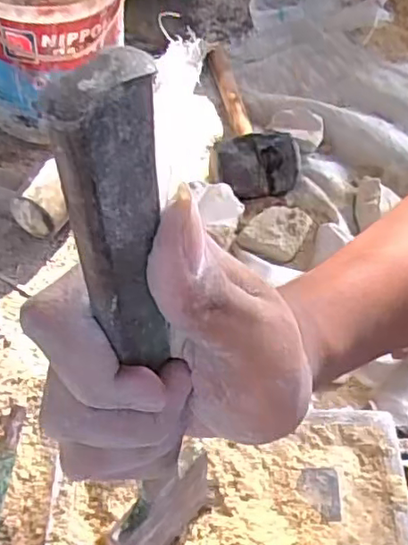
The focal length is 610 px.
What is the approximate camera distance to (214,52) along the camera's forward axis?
0.834m

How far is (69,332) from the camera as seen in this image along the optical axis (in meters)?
0.155

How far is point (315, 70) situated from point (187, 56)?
17.3 cm

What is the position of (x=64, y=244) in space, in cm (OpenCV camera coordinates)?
(-15.1, -2.9, 66.5)

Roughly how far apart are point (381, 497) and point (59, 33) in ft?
1.756

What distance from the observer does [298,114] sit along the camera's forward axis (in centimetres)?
79.4

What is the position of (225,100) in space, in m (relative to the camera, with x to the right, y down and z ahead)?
(0.027, -0.218, 0.804)

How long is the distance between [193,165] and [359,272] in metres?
0.537

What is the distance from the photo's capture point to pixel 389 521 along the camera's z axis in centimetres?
37.9

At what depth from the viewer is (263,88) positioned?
848 mm

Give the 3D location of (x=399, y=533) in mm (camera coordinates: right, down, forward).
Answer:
(122, 163, 374)

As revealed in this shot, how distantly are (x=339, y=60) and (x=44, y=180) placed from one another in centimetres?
45.6

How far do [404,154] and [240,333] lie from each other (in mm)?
668

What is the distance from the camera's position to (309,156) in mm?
766

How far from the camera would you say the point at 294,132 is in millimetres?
777

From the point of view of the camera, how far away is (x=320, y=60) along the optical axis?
84.9cm

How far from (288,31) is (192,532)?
765 mm

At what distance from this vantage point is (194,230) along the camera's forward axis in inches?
5.42
